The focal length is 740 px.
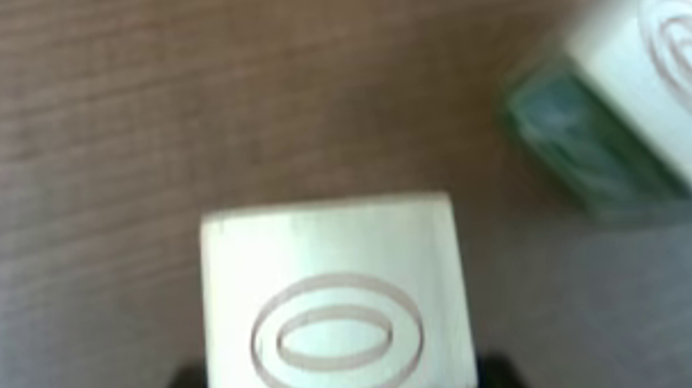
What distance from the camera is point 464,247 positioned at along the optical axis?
0.13 meters

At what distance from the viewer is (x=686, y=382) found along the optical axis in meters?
0.13

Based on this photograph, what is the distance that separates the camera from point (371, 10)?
13.0 cm

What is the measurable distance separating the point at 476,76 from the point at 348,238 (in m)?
0.06

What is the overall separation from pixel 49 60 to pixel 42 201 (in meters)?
0.02

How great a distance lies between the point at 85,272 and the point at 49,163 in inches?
0.72

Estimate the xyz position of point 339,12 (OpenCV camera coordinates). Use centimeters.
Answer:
(-0.1, -3.2, 12.9)

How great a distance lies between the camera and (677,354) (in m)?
0.13

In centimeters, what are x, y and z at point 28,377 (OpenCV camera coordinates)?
(-4.8, 2.8, 11.3)

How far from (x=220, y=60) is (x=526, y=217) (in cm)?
6.0

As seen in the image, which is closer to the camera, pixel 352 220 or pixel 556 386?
pixel 352 220

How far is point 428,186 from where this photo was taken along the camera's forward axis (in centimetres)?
12.9

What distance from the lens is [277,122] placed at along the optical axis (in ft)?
0.41

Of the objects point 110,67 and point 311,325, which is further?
point 110,67

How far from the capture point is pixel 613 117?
0.10 m

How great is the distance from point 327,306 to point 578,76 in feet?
0.16

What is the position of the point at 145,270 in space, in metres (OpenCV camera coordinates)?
(-0.032, 0.012, 0.118)

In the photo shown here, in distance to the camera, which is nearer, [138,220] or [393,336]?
[393,336]

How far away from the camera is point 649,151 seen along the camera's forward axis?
10.4cm

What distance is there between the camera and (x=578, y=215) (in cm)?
13.3
